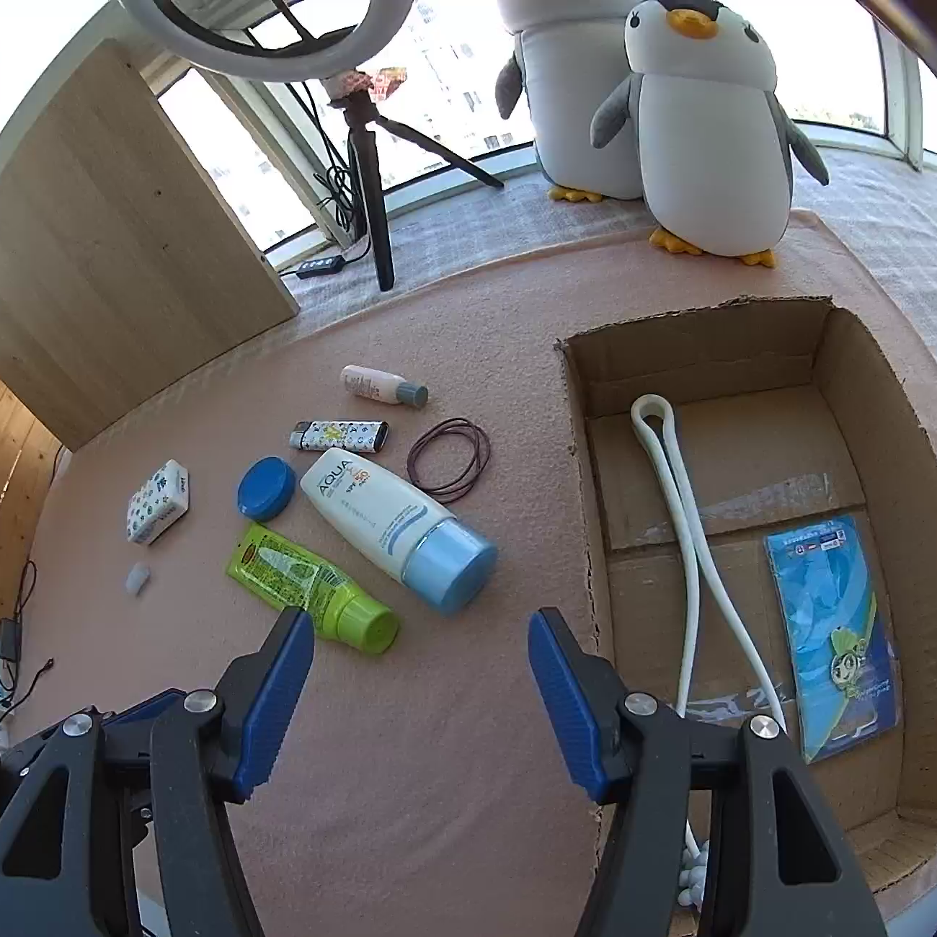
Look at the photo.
(1) Suppose the image were accidentally flipped left-to-right. On which side of centre would the green tube then be, left or right?
1: left 2: right
Solution: 2
(2) If arms enter from the left and right edges of the photo and the nearer arm always does the grasp, should the left arm take the green tube?
1: no 2: yes
Solution: 2
